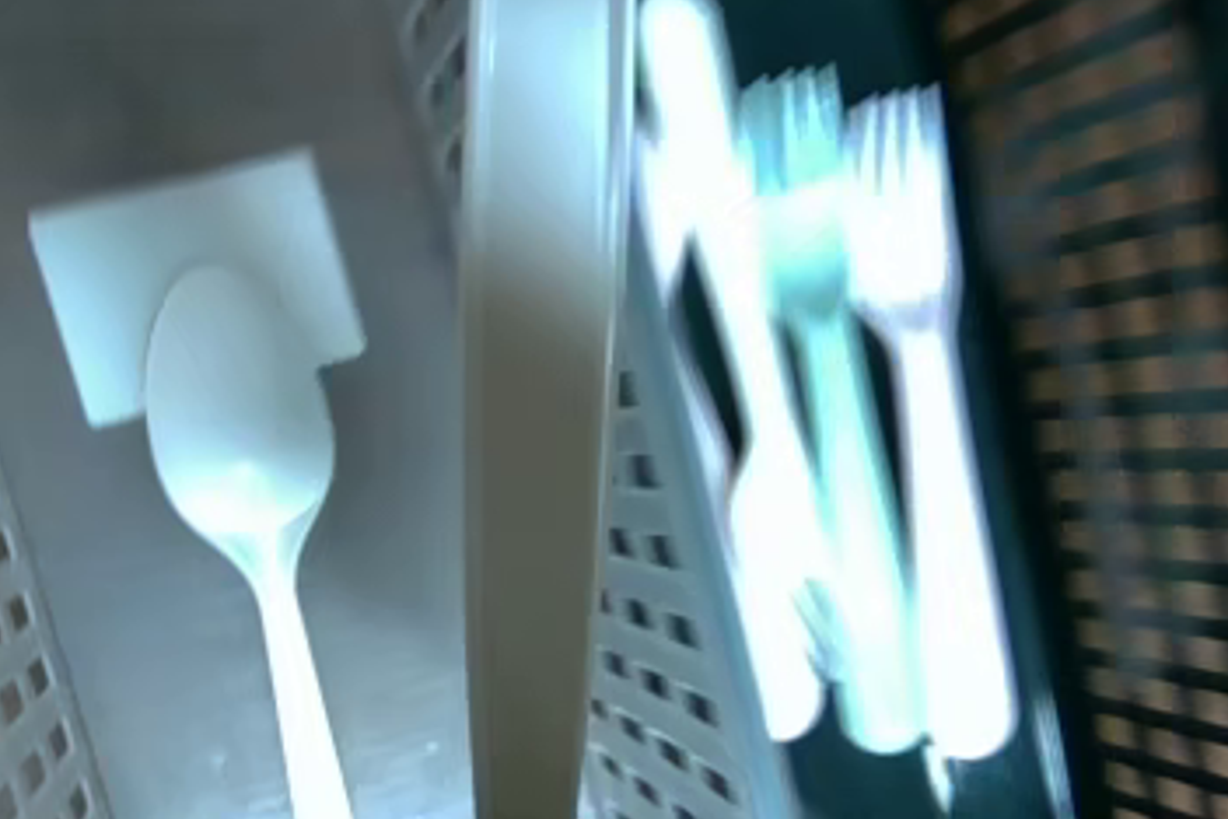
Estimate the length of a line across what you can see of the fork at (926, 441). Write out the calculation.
True size ~ 15.9 cm
Edges: (883, 100), (967, 756)
Size in pixels = sqrt((967 - 883)**2 + (756 - 100)**2) = 661 px
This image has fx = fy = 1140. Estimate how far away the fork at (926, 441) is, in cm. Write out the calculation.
Distance from the camera = focal length * true size / size in pixels = 1140 * 15.9 / 661 = 27.4 cm
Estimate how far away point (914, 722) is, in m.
0.276
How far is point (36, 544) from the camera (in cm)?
23.7
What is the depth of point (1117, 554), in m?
0.254
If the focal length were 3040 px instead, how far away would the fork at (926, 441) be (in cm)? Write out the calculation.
Distance from the camera = focal length * true size / size in pixels = 3040 * 15.9 / 661 = 73.1 cm
